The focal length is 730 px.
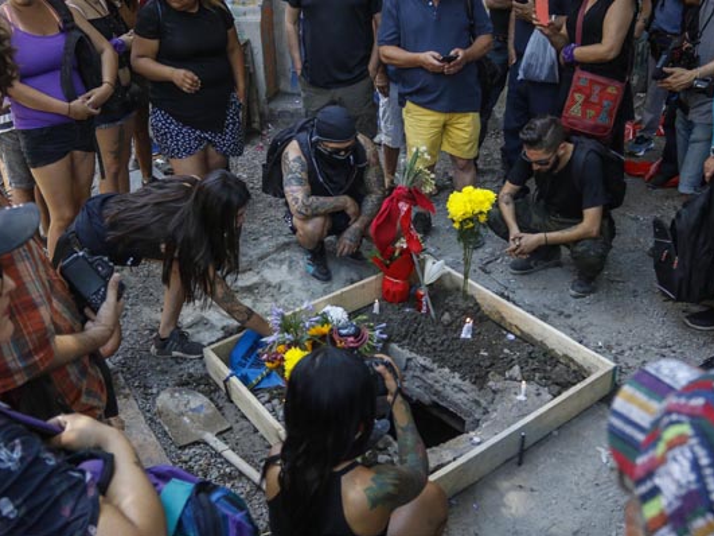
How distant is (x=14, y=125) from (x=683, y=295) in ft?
13.8

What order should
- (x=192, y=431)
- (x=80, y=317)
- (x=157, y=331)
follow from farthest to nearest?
(x=157, y=331)
(x=192, y=431)
(x=80, y=317)

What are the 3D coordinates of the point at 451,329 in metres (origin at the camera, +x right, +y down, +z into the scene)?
(0.58, 0.38, 4.48)

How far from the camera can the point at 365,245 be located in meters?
5.42

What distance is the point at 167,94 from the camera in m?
5.07

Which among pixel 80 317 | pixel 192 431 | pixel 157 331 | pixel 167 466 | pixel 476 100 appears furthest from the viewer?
pixel 476 100

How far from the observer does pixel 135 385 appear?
4163 mm

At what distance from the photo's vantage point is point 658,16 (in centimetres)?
586

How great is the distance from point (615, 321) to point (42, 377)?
3.36 meters

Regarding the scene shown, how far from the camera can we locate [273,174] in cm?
506

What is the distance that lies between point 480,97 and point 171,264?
2788 millimetres

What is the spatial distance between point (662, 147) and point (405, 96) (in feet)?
9.29

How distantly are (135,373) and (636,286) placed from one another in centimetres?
325

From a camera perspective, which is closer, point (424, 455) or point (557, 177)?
point (424, 455)

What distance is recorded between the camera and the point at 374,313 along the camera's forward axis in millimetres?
4667

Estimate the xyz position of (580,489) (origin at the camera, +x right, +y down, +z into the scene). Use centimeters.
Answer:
(106, 105, 344)

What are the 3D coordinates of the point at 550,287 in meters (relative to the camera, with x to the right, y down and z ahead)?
(1.31, 0.13, 4.92)

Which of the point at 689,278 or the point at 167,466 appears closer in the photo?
the point at 167,466

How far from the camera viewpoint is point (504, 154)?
236 inches

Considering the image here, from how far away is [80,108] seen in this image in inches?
172

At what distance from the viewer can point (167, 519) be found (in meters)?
1.80

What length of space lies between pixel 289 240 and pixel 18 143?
1921mm

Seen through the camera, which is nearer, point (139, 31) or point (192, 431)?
point (192, 431)
